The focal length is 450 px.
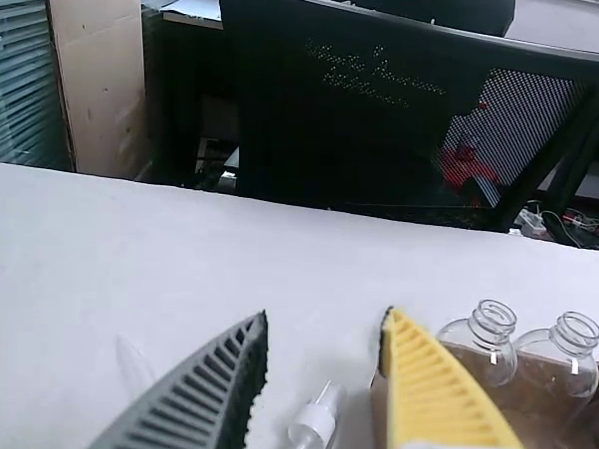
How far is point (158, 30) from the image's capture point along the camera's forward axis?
1443 mm

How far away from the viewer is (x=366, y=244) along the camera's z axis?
1.471ft

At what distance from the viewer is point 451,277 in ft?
1.382

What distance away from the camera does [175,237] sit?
417 mm

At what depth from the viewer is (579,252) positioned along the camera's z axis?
49.1 cm

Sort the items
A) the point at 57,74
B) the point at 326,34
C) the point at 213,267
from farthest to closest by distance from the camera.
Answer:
the point at 57,74
the point at 326,34
the point at 213,267

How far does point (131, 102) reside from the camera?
4.349 feet

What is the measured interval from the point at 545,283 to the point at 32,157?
965 millimetres

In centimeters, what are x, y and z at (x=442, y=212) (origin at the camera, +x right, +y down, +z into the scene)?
(22.1, -1.8, 69.3)

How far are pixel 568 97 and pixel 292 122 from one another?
1.129 feet

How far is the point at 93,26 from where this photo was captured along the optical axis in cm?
105.3

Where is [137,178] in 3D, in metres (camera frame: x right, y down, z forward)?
(-0.520, -0.147, 1.457)

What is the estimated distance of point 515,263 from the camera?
0.455 metres

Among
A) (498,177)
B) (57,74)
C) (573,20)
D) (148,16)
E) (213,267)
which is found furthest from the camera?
(573,20)

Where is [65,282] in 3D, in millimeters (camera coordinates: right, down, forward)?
(-181, 45, 350)

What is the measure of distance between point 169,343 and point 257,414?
8.1 centimetres

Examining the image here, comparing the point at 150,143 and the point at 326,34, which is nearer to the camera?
the point at 326,34

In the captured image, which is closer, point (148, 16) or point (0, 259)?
point (0, 259)

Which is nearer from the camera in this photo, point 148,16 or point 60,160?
point 60,160

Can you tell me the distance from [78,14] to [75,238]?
806 millimetres

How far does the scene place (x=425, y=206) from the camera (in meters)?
0.689

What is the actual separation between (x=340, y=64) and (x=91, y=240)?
34.4cm

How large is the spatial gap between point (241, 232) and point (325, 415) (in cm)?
21.2
